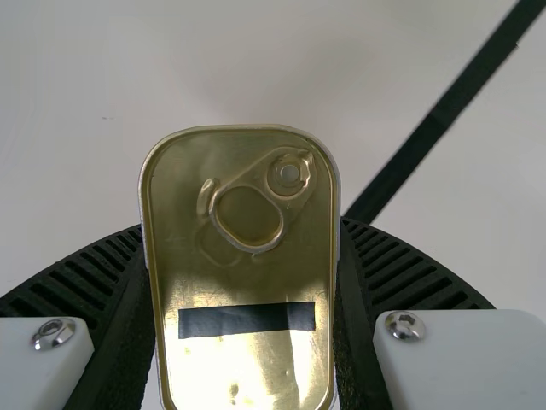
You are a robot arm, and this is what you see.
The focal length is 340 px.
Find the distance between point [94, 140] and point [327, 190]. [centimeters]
about 19.0 cm
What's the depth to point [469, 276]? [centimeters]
about 24.3 cm
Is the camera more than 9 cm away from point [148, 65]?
yes
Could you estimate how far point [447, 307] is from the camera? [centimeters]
about 7.4 cm
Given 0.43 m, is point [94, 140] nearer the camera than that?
yes
